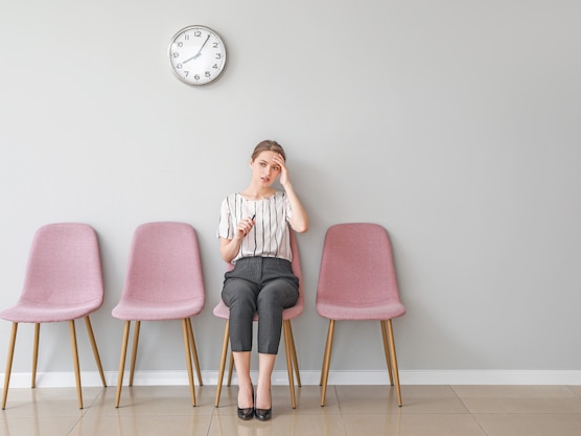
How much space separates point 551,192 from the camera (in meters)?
3.25

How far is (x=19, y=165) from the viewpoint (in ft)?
10.6

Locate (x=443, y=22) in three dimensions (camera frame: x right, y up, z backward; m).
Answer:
(0.82, 1.04, -3.19)

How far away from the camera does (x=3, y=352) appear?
3240 mm

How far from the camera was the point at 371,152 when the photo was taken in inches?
127

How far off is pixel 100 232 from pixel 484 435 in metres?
2.17

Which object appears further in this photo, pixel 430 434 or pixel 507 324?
pixel 507 324

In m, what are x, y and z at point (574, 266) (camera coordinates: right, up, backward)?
(1.56, -0.26, -3.26)

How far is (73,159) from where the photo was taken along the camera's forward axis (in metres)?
3.22

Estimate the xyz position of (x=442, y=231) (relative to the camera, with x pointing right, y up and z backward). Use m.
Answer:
(0.83, -0.07, -3.26)

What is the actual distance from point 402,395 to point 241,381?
88 cm

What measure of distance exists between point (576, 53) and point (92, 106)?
8.58 feet

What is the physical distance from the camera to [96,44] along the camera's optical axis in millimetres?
3185

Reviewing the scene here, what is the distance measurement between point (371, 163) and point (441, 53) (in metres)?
0.69

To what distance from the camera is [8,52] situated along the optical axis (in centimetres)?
318

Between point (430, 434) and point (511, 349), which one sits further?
point (511, 349)

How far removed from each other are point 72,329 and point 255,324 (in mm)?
945

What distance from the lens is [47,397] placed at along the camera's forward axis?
307 centimetres

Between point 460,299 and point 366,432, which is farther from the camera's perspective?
point 460,299

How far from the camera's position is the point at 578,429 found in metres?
2.67

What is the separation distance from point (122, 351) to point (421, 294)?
1.60 m
